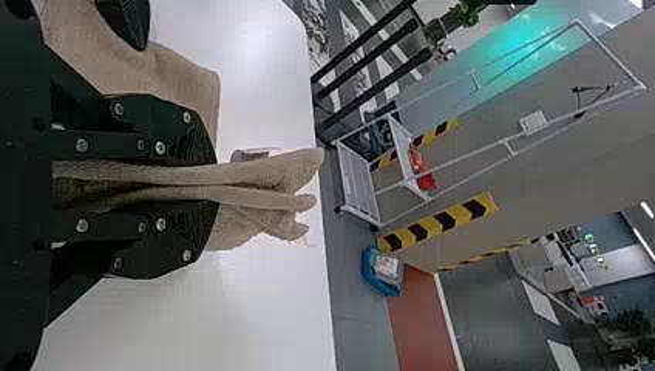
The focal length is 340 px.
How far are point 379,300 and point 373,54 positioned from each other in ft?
5.31

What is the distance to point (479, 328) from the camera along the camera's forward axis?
3202mm

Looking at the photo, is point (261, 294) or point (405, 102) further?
point (405, 102)

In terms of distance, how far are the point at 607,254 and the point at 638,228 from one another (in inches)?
59.45

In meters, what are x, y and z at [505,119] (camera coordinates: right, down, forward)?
(1.059, -0.393, 2.038)

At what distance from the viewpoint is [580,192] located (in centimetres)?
188.4

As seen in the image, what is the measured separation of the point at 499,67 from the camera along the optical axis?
220.3cm

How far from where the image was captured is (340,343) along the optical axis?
1596 millimetres

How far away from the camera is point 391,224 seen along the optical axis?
2.27 meters

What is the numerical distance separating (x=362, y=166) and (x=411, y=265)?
856 millimetres

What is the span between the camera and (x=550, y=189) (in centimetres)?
182.2

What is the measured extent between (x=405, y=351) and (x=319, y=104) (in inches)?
70.28

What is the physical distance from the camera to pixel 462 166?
6.837ft

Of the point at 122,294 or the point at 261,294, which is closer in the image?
the point at 122,294

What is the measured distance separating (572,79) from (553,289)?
6.54 meters

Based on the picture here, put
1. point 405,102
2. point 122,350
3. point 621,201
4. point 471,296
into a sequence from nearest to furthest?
point 122,350, point 621,201, point 405,102, point 471,296

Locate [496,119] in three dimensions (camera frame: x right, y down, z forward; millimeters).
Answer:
(1023, -401, 2080)

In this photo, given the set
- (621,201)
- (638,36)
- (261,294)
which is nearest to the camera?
(261,294)

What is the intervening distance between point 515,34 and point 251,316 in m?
2.60

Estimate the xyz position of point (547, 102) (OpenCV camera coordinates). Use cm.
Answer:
(123.4, -46.6, 190.8)

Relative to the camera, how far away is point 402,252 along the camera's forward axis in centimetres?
235.9

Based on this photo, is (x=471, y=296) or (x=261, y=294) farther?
(x=471, y=296)

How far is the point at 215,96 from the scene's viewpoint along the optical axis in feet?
1.37
